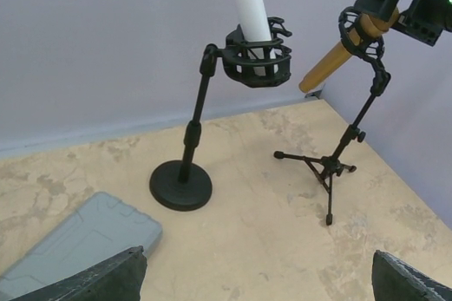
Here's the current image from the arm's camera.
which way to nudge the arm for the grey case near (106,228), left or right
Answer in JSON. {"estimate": "left"}
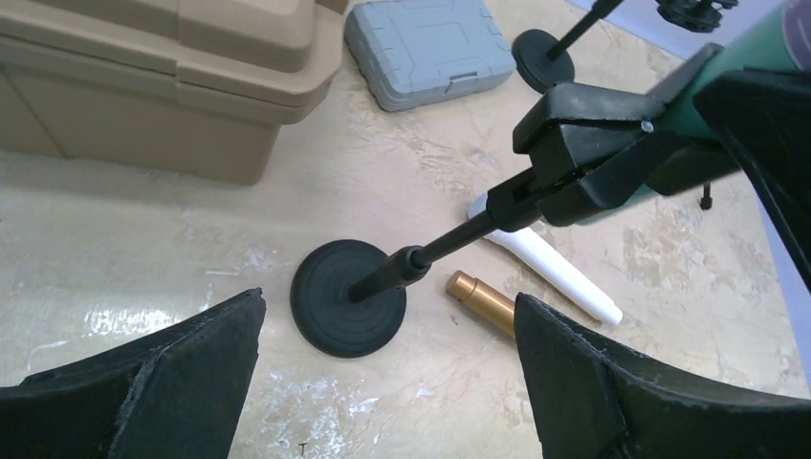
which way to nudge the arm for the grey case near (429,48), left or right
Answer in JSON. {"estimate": "right"}
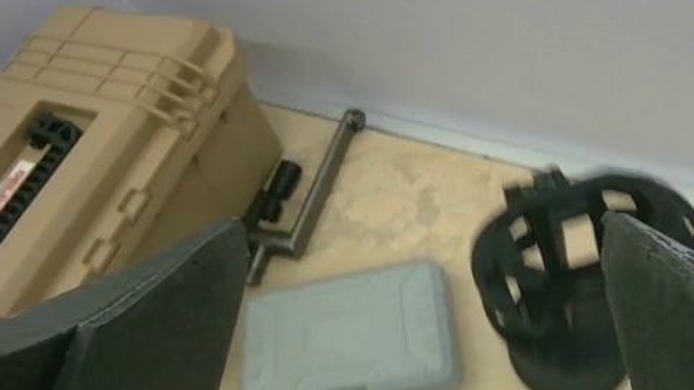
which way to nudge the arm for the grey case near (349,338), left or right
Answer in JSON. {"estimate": "left"}
